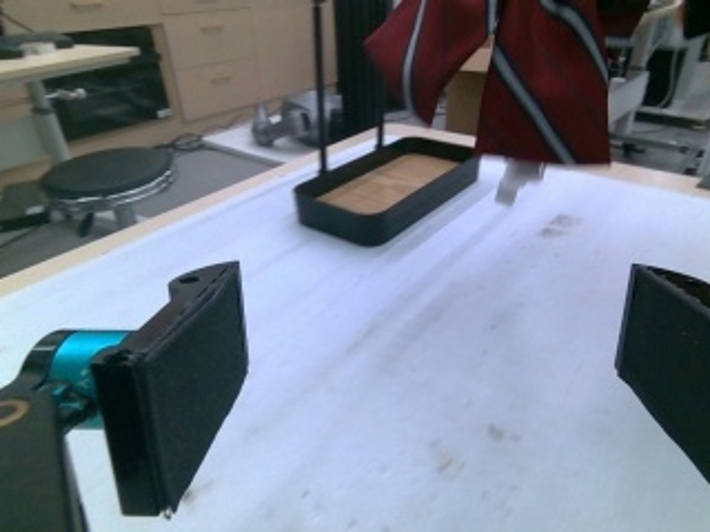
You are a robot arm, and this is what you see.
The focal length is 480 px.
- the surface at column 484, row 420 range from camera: 241 millimetres.
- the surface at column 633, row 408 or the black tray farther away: The black tray.
